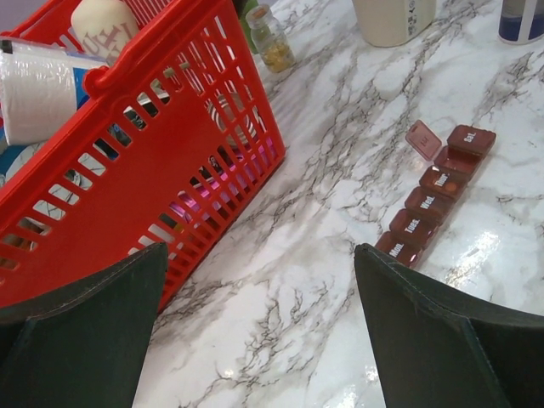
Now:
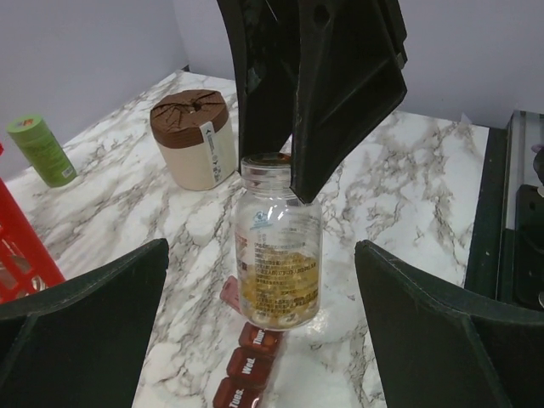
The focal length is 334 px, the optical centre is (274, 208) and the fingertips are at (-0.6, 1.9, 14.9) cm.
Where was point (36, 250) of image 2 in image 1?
[256, 83]
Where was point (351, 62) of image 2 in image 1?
out of view
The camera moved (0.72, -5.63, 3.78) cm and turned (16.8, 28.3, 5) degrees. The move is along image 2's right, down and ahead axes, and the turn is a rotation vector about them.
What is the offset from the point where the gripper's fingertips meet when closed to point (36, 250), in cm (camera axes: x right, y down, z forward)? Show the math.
In image 1: (256, 83)
Lens distortion: small
Corrected for the turn = (256, 83) rotated by (-16.8, -28.3, -5) degrees = (69, 186)
Parallax in y = 186 − 250 = -64 px
Pixels from centre = 186 − 208 = -22 px
Depth = (focal length × move down − pixels from centre × move ahead) / parallax = (334 × (-5.63) − (-22) × 3.78) / (-64) = (-1880.42 − (-83.16)) / (-64) = -1797.26 / (-64) = 28.1 cm
Right of the camera ≈ -20.3 cm
Down from the camera ≈ 3.6 cm
From the fingertips = (right, down, depth) − fingertips = (-20.3, 3.6, 28.1) − (-0.6, 1.9, 14.9) = (-19.7, 1.7, 13.2) cm
Between the fingers? no
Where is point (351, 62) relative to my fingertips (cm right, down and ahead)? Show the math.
In image 1: out of view, so can't triangulate
Depth ≈ 15.9 cm
Right of the camera = (x − centre x) × depth / focal length = (351 − 274) × 15.9 / 334 = 3.7 cm
Down from the camera = (y − centre y) × depth / focal length = (62 − 208) × 15.9 / 334 = -7.0 cm
From the fingertips = (right, down, depth) − fingertips = (3.7, -7.0, 15.9) − (-0.6, 1.9, 14.9) = (4.3, -8.9, 1.0) cm
Between the fingers? no
